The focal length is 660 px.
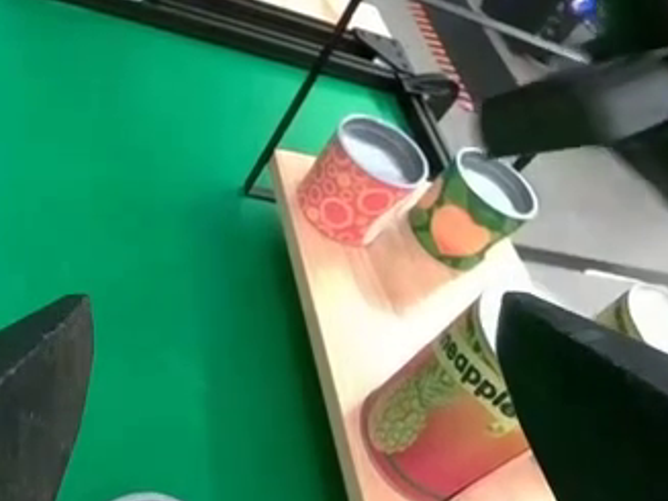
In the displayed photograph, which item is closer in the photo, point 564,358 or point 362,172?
point 564,358

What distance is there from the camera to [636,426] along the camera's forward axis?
0.08m

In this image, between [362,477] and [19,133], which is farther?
[19,133]

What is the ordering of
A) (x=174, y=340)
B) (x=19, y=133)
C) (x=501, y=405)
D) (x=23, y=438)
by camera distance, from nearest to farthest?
1. (x=23, y=438)
2. (x=501, y=405)
3. (x=174, y=340)
4. (x=19, y=133)

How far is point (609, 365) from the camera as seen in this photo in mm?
86

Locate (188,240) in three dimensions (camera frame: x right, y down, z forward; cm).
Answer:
(-9.6, -0.7, 43.1)

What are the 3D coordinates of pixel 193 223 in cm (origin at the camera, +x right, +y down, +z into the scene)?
(-9.5, -1.8, 44.1)

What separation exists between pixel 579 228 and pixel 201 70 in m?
2.30

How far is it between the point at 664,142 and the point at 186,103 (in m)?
0.37

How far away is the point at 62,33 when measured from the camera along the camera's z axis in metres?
0.50

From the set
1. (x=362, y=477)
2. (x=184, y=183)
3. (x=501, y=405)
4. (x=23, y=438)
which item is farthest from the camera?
(x=184, y=183)

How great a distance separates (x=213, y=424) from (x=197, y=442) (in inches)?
0.59

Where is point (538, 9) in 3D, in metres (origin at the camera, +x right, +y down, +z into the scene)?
(1.014, -1.212, 3.430)

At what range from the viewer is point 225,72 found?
1.908 ft

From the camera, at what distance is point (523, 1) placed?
3.48 m

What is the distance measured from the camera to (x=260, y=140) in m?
0.54

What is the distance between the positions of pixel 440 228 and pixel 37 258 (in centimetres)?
25.8

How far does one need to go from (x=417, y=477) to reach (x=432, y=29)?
315.8cm

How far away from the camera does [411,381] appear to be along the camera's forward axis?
1.085 feet

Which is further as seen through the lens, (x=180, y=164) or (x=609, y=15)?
(x=180, y=164)

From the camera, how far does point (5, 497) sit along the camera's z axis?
0.07 meters

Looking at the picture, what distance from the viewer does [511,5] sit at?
352.3cm
